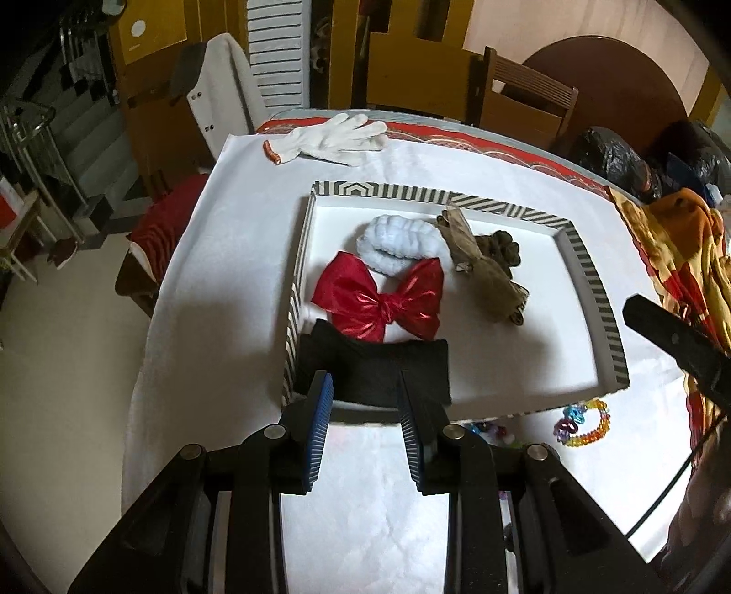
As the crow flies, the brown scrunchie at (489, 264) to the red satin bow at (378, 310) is 11.0 centimetres.
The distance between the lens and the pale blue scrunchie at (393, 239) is 22.9 centimetres.
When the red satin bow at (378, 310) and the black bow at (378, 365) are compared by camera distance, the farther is the red satin bow.
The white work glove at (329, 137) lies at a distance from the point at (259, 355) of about 32.0 centimetres.
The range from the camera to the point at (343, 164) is 33.6 centimetres.
